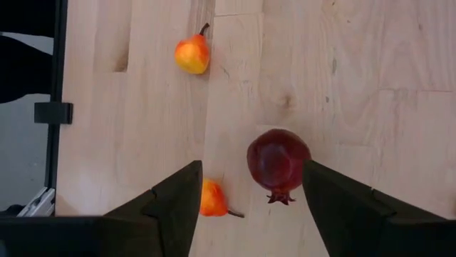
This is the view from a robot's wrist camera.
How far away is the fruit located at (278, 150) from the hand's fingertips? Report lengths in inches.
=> 2.1
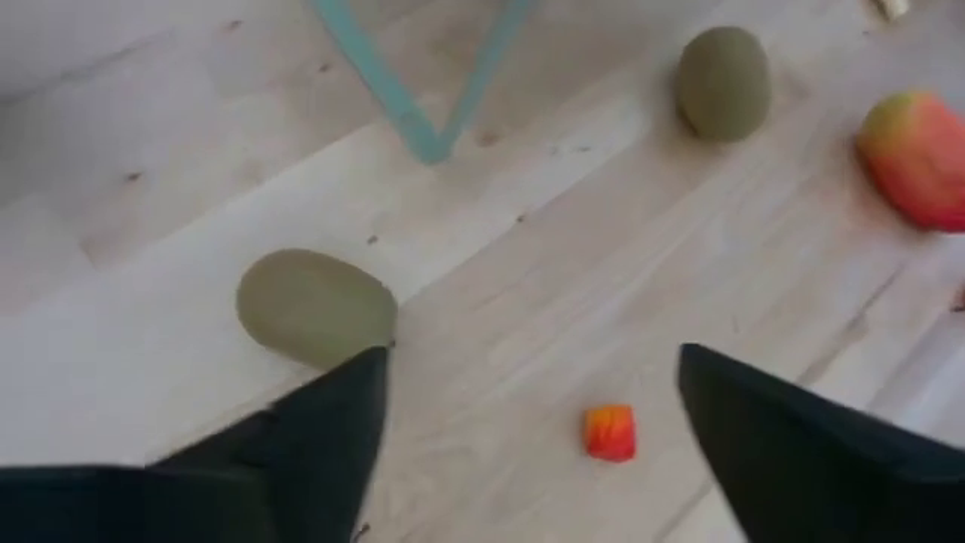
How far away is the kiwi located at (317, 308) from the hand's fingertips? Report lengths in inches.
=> 4.8
